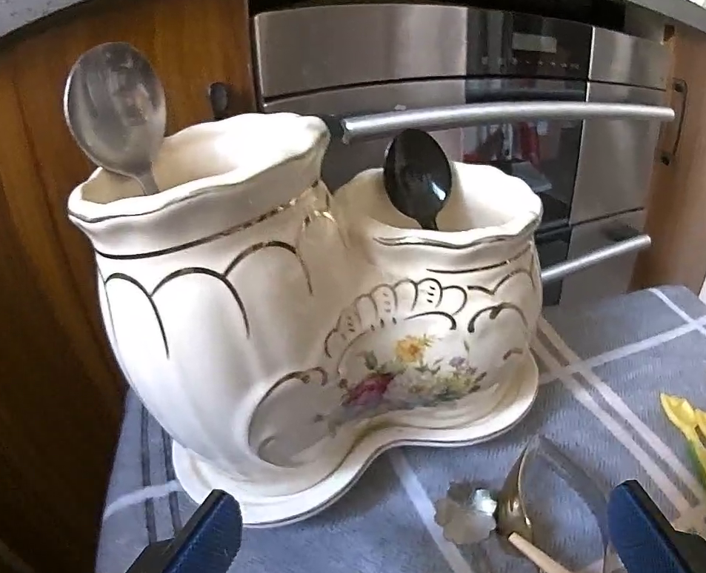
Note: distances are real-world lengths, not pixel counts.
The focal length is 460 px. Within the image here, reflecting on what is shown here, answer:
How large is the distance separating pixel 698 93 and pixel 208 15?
0.76 m

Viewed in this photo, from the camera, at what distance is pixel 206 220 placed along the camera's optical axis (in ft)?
0.36

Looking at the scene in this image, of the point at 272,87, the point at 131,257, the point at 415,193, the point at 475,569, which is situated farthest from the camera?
the point at 272,87

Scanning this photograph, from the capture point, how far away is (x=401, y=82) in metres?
0.40

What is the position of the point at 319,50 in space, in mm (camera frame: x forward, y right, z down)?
(350, -35, -200)

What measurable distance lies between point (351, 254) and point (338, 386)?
0.04 metres

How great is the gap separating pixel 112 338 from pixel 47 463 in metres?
0.39

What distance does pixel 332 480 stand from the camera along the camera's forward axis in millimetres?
177

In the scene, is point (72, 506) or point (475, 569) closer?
point (475, 569)

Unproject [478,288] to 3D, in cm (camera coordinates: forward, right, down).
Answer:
(15.4, 4.3, 0.0)

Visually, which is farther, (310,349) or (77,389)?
(77,389)

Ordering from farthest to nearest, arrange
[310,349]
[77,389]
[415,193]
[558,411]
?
[77,389] > [558,411] > [415,193] > [310,349]

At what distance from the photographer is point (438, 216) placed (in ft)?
0.66

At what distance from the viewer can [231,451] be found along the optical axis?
14.6cm

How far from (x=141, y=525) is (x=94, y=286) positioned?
232mm

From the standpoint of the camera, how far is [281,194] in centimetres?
11.9

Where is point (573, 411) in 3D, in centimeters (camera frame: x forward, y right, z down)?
(22.0, 11.9, 6.6)

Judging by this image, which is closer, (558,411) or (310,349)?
(310,349)

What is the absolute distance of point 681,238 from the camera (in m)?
0.77

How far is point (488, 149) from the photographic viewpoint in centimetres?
47.1

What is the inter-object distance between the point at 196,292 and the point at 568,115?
1.498 feet

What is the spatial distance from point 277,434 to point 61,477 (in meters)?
0.43

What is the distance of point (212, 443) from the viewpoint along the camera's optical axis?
14.3cm
